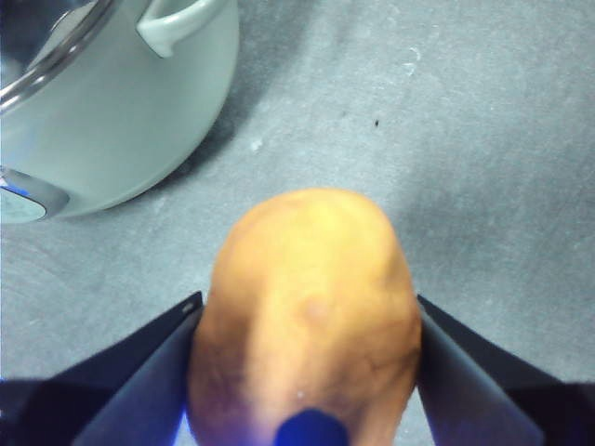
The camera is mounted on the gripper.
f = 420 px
(1) What's the z-distance of the surface at [94, 196] from the camera?
(A) 25.7cm
(B) 14.2cm
Solution: A
(2) What's the z-distance of the surface at [471, 373] from the camera?
(A) 29.1cm
(B) 8.8cm
(C) 16.0cm
(D) 53.1cm
Solution: B
(3) What's the z-distance of the surface at [228, 269] from the camera?
(A) 41.2cm
(B) 4.8cm
(C) 9.9cm
(D) 20.2cm
Solution: C
